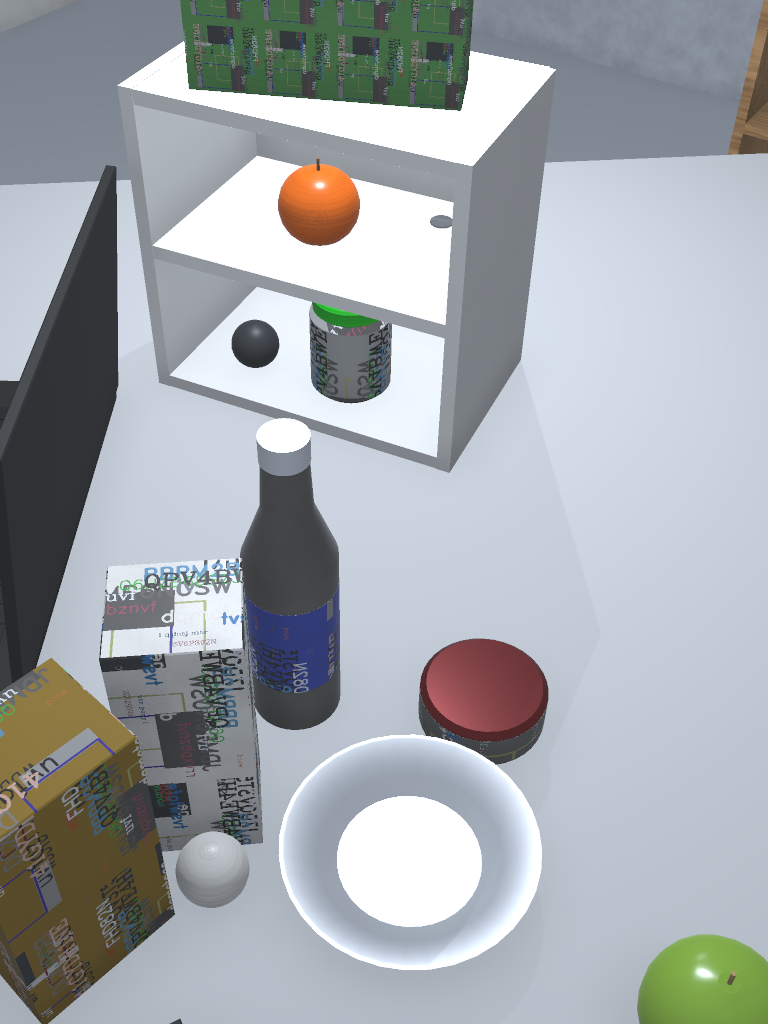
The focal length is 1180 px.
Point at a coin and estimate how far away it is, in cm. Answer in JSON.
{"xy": [441, 221], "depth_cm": 99.2}
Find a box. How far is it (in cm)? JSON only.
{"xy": [186, 693], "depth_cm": 61.6}
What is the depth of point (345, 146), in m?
0.823
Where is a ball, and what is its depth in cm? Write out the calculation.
Pixel: (212, 869)
Opposite edges: (212, 832), (212, 907)
Apparent span = 907 - 832 = 75 px
Actual span ~ 4.1 cm
Depth = focal length * actual span / apparent span = 1180 * 4.1 / 75 = 64.5 cm
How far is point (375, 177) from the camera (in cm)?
103.7
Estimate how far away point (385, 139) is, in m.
0.817
